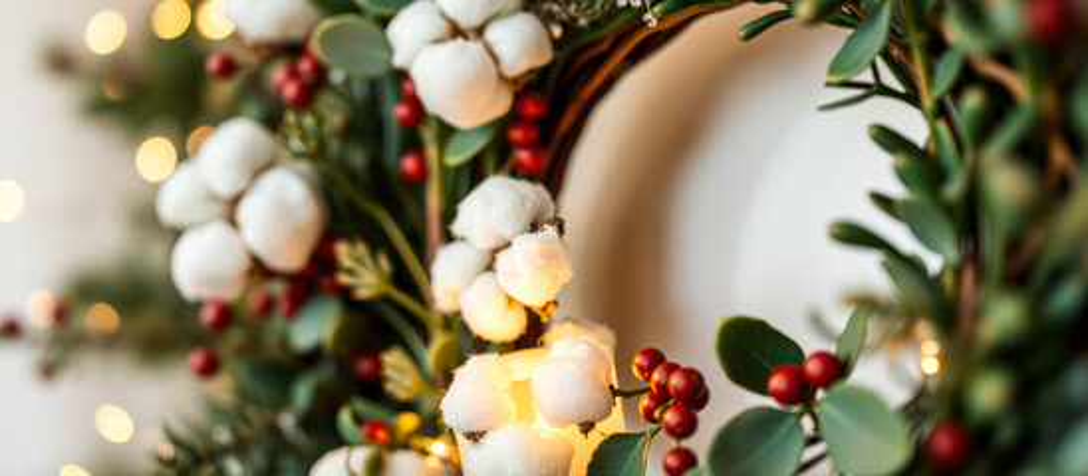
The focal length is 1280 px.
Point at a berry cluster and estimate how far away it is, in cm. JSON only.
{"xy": [529, 129], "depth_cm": 43.6}
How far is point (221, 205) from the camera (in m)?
0.48
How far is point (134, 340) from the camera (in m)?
0.60
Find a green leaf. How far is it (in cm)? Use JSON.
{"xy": [753, 352], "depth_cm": 37.0}
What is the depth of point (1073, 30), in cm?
29.7
